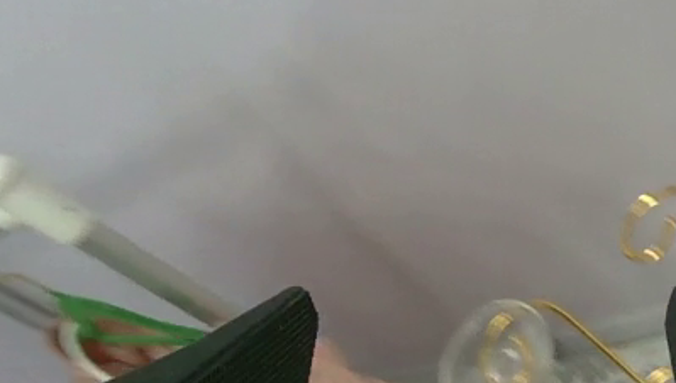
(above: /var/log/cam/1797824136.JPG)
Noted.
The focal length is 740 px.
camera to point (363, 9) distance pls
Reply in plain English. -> The depth is 54 cm.
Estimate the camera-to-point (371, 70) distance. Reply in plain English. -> 58 cm, roughly.
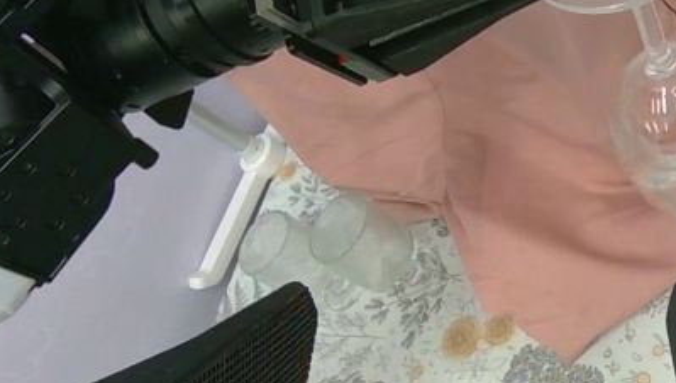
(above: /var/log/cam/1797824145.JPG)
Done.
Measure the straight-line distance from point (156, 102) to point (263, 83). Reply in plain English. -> Straight line: 36 cm.
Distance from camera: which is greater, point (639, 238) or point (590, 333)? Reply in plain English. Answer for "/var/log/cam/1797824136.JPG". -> That would be point (590, 333).
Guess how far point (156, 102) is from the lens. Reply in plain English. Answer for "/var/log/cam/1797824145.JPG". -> Somewhere near 33 cm.
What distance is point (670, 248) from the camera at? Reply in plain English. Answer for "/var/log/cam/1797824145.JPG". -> The depth is 51 cm.
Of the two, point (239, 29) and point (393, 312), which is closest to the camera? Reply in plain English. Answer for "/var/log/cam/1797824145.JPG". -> Going with point (239, 29).
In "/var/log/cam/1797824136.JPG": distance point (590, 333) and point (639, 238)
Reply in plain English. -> 15 cm or so.
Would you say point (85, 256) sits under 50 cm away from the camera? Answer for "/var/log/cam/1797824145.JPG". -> No
